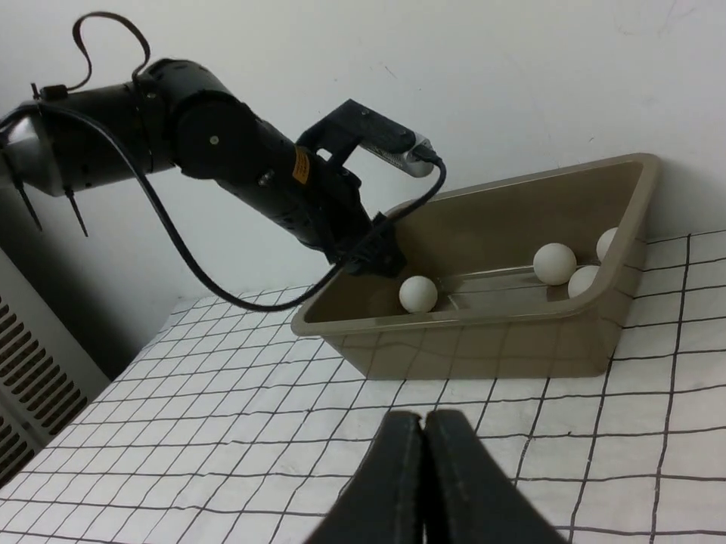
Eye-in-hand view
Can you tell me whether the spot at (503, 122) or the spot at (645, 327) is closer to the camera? The spot at (645, 327).
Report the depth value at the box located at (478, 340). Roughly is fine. 54 centimeters.
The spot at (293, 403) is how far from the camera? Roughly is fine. 70 centimeters.
